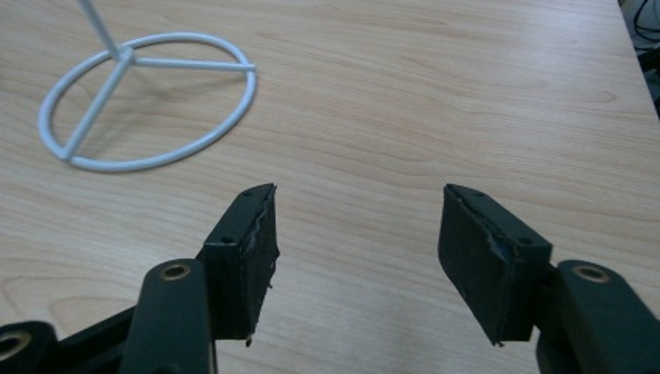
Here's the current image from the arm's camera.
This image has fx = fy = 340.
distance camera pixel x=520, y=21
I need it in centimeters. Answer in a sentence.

The camera sees pixel x=520, y=21 at a depth of 27.1 cm.

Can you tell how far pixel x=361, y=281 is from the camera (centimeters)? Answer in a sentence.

The distance from the camera to pixel x=361, y=281 is 14.5 cm.

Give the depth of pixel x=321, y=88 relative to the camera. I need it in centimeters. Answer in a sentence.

Relative to the camera, pixel x=321, y=88 sits at a depth of 22.5 cm.

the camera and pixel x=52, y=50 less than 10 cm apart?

nope

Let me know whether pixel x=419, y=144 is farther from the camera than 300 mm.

nope

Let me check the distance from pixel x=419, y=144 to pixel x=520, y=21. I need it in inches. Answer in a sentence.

Pixel x=419, y=144 and pixel x=520, y=21 sit about 6.7 in from each other.

